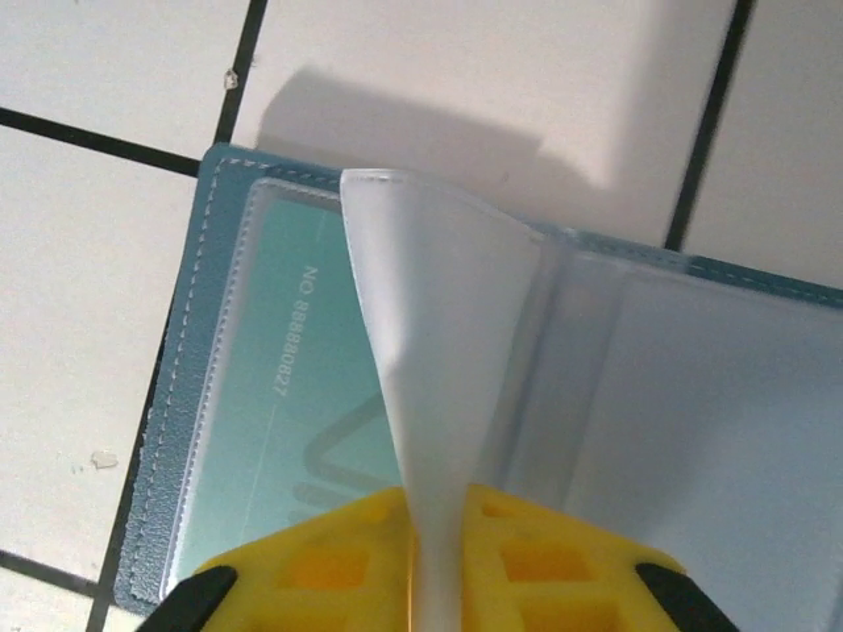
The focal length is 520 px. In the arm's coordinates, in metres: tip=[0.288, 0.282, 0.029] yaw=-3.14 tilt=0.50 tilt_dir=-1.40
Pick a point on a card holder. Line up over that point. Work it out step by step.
Card holder: at (198, 290)
Where the gripper would land: (432, 513)
Error right in the picture ≈ -0.050 m
Error up in the picture ≈ 0.043 m
Picture right, in the arm's axes = (cos(yaw), sin(yaw)) = (cos(-3.14), sin(-3.14)) = (-1.000, -0.002)
Picture up, in the arm's axes = (-sin(yaw), cos(yaw)) = (0.002, -1.000)
Move = error right · picture right + error up · picture up = -0.050 · (-1.000, -0.002) + 0.043 · (0.002, -1.000) = (0.050, -0.043) m
Target = tip + move = (0.288, 0.282) + (0.050, -0.043) = (0.338, 0.239) m
Distance to move = √(0.050² + (-0.043)²) = 0.066 m
Lined up already (within 0.02 m)? 0.066 ≥ 0.02, so no
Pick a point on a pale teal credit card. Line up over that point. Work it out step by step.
Pale teal credit card: at (277, 382)
Where the gripper would land: (432, 513)
Error right in the picture ≈ -0.033 m
Error up in the picture ≈ 0.023 m
Picture right, in the arm's axes = (cos(yaw), sin(yaw)) = (cos(-3.14), sin(-3.14)) = (-1.000, -0.002)
Picture up, in the arm's axes = (-sin(yaw), cos(yaw)) = (0.002, -1.000)
Move = error right · picture right + error up · picture up = -0.033 · (-1.000, -0.002) + 0.023 · (0.002, -1.000) = (0.033, -0.023) m
Target = tip + move = (0.288, 0.282) + (0.033, -0.023) = (0.321, 0.259) m
Distance to move = √(0.033² + (-0.023)²) = 0.040 m
Lined up already (within 0.02 m)? 0.040 ≥ 0.02, so no
